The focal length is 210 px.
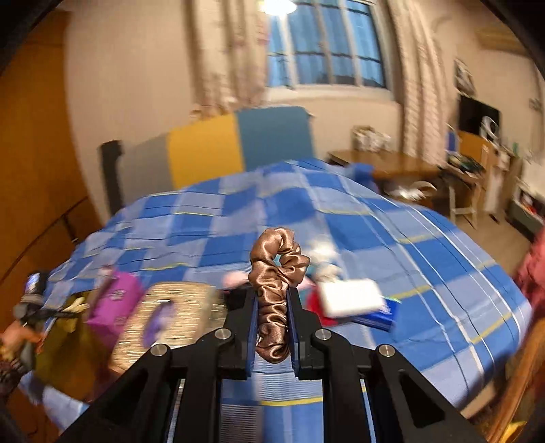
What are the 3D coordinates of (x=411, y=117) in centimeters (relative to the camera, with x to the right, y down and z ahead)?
(100.7, -86.7, 105.8)

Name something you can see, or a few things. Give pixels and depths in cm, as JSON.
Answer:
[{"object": "bronze satin scrunchie", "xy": [276, 282], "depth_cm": 11.3}, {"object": "purple box", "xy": [116, 303], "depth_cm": 22.6}, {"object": "gold tray", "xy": [170, 314], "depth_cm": 23.6}, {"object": "white packet", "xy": [351, 296], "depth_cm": 28.6}]

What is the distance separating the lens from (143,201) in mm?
793

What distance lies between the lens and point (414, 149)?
1.16 metres

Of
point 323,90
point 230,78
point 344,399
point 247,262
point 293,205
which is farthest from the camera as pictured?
point 323,90

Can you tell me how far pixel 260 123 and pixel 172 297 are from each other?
95.9 centimetres

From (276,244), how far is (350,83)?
159.6 cm

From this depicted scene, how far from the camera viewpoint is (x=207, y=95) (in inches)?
37.45

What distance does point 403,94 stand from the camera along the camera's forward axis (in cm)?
107.9

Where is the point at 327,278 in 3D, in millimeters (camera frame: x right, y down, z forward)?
(100, 70, 353)

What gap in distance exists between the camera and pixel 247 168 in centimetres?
99.3

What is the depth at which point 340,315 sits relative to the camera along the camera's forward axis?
272 mm

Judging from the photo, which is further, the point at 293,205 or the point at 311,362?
the point at 293,205

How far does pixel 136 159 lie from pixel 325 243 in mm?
1105

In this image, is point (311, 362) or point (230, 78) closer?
point (311, 362)

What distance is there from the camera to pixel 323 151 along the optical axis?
4.275 feet

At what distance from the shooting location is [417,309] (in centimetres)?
29.1

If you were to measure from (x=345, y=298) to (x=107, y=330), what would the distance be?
1.134 feet
